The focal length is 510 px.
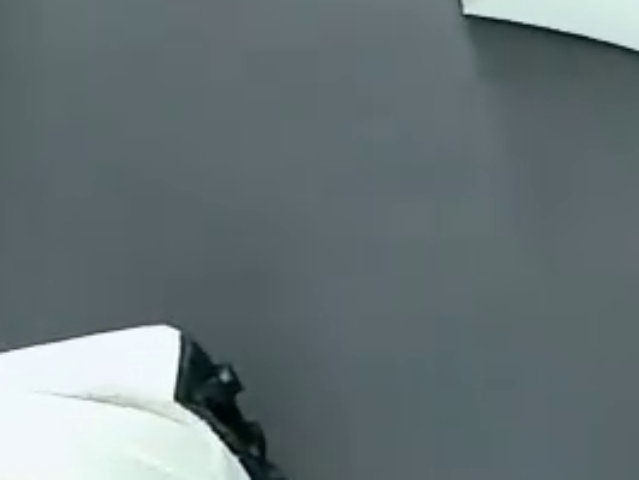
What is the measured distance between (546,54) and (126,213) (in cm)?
24.5

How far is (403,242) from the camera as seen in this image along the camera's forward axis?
23.2cm

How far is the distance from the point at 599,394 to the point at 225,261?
0.21 meters

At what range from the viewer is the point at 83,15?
218 millimetres

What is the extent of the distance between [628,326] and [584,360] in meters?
0.04

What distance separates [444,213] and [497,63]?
0.312 feet

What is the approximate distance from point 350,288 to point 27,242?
0.484ft

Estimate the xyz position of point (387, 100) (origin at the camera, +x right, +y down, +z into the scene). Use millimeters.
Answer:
(33, -69, 240)

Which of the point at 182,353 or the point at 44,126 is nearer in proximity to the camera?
the point at 182,353

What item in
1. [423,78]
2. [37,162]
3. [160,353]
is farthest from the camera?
[423,78]

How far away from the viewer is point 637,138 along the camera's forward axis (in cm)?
27.3

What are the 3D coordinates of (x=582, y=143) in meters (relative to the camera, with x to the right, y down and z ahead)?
(0.151, -0.061, 0.262)

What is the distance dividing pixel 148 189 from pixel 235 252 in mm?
48

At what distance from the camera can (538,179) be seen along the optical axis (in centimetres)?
25.2

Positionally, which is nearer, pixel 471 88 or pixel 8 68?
pixel 8 68

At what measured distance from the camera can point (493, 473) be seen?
0.23 m

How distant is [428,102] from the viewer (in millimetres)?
244

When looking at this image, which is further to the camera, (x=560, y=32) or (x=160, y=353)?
(x=560, y=32)

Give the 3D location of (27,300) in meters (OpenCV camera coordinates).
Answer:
(-0.129, 0.023, 0.197)

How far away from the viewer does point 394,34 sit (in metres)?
0.25

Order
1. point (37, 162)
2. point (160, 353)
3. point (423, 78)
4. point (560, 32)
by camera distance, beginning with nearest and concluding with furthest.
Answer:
point (160, 353), point (37, 162), point (423, 78), point (560, 32)

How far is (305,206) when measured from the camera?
0.23 meters

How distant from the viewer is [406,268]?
23.1cm
